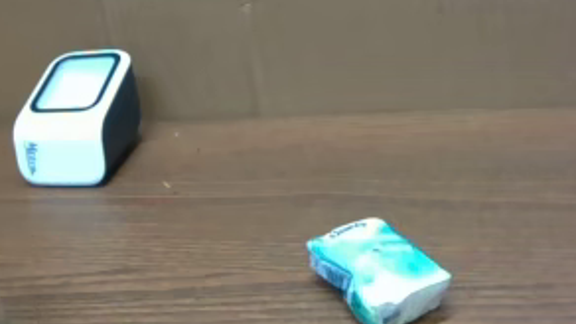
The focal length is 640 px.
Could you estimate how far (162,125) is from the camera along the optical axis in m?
0.67

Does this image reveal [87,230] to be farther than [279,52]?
No

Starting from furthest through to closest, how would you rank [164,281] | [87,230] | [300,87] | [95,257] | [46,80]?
[300,87]
[46,80]
[87,230]
[95,257]
[164,281]

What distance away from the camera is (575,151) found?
53.0cm

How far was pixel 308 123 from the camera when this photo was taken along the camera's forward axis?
63.1cm

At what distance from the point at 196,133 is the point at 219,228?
18.3 centimetres

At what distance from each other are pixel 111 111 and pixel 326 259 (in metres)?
0.27

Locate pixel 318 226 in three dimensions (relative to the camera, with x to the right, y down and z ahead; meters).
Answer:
(0.021, 0.046, 0.468)

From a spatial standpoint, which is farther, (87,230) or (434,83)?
(434,83)

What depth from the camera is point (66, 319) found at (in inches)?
15.76

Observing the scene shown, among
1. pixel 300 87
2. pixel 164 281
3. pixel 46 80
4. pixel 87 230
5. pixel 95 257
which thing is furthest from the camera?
pixel 300 87

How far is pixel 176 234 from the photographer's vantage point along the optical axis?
0.48 m

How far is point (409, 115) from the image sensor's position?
62.5cm

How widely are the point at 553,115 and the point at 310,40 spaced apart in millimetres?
226

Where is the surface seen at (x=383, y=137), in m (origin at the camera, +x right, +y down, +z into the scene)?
(0.084, -0.022, 0.587)

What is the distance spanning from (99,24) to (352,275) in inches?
16.56

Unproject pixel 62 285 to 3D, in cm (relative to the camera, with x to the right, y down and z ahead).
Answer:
(-15.7, 8.5, 43.1)

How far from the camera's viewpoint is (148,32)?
0.64 m

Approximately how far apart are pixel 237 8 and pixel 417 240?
0.971ft

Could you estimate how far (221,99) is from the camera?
66.4cm

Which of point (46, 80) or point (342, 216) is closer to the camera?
point (342, 216)

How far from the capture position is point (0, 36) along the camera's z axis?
2.228 ft

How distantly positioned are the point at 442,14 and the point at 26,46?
1.429 ft
